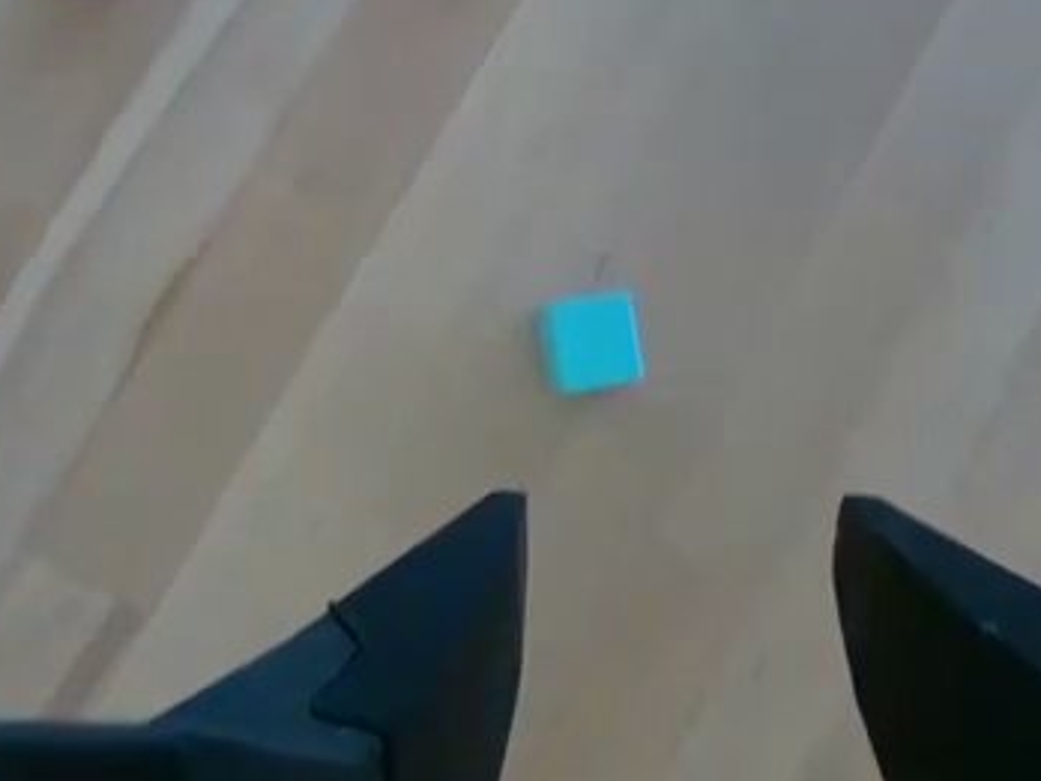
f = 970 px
Check whether the width of the teal cube at pixel <590, 324> is under 2 inches. Return a boolean.

true

